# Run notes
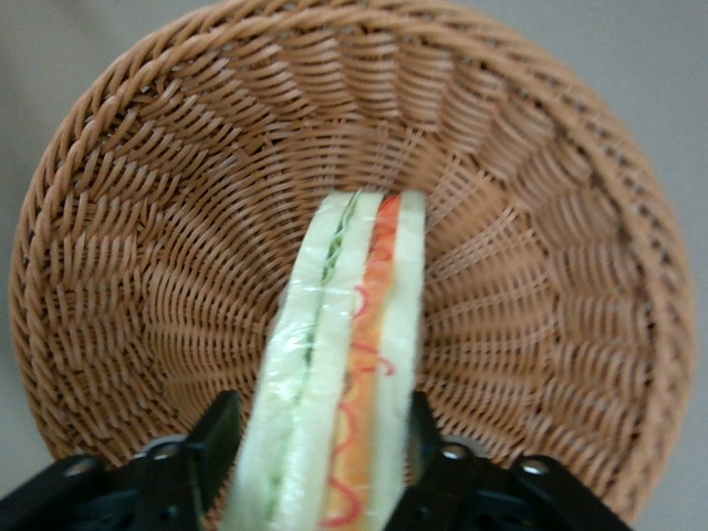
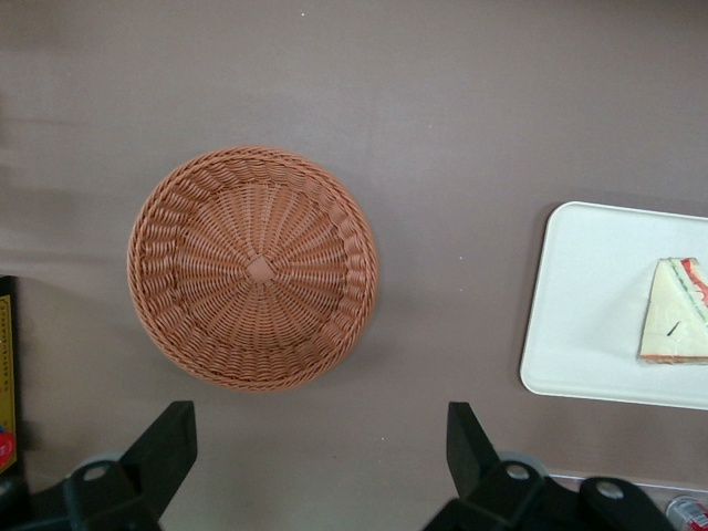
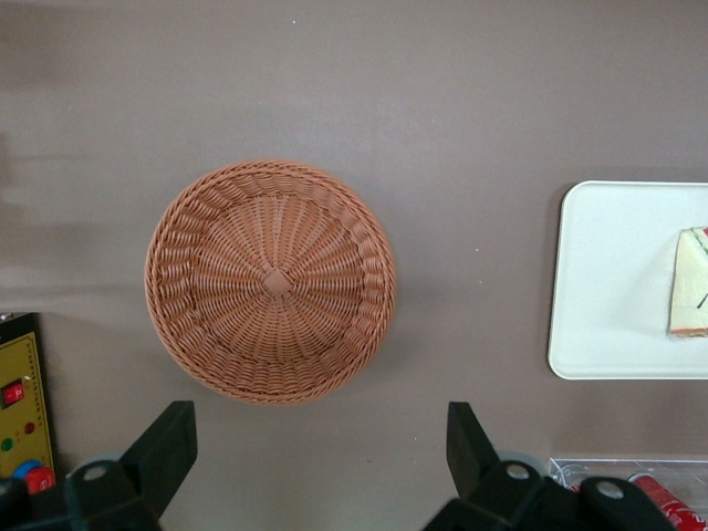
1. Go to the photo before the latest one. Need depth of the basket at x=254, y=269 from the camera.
about 54.4cm
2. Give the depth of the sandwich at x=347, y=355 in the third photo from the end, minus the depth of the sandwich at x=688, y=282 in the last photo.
-42.6cm
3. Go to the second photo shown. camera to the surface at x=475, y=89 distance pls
about 53.2cm
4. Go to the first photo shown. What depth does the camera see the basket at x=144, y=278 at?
about 23.5cm
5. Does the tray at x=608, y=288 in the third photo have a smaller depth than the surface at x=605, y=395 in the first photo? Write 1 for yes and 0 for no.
0
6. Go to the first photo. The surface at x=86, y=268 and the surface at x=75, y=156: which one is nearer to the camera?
the surface at x=75, y=156
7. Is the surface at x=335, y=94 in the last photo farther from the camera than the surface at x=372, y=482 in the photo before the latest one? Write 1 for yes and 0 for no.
0
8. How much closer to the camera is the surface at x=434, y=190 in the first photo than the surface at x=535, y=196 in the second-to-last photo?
35.3cm
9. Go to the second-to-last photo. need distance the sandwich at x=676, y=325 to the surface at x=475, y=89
about 40.7cm
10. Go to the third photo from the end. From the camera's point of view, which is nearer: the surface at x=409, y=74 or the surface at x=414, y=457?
the surface at x=414, y=457
